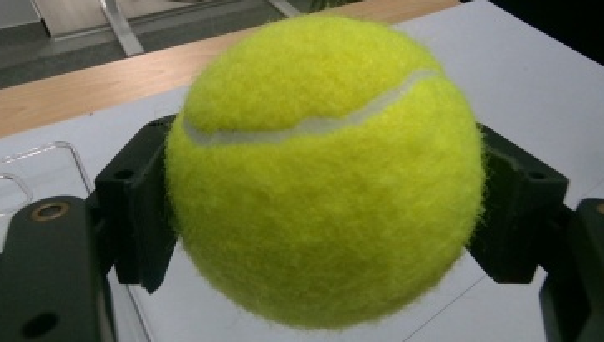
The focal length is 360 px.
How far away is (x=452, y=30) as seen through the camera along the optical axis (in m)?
0.505

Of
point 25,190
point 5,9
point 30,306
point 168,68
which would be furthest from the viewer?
point 5,9

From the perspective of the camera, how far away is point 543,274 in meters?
0.280

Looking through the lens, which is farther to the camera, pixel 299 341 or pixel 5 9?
pixel 5 9

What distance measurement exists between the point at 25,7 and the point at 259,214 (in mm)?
1829

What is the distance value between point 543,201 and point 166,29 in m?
1.803

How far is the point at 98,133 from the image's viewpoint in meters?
0.311

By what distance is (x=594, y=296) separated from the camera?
61 mm

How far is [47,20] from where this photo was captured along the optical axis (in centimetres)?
152.9

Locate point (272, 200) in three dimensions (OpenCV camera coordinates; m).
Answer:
(-0.005, 0.005, 0.064)

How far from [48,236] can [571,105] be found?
0.523m

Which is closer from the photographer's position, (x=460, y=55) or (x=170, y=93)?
(x=170, y=93)

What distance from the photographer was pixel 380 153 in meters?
0.063

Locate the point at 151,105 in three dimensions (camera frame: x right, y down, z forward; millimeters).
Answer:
(-146, -64, 342)

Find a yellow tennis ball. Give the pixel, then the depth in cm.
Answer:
(322, 170), 6.2 cm

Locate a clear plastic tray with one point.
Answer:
(10,176)

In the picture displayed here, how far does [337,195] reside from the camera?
0.063m

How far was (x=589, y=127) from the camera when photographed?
0.410 meters

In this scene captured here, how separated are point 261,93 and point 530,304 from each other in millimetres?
286
